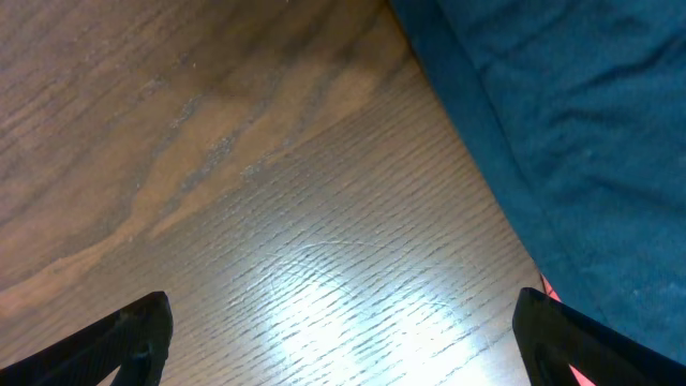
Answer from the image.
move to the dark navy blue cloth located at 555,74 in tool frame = 10.0 centimeters right; 5.4 centimeters up; 9.7 centimeters forward
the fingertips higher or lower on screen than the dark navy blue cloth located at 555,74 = lower
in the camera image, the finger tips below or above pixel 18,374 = above
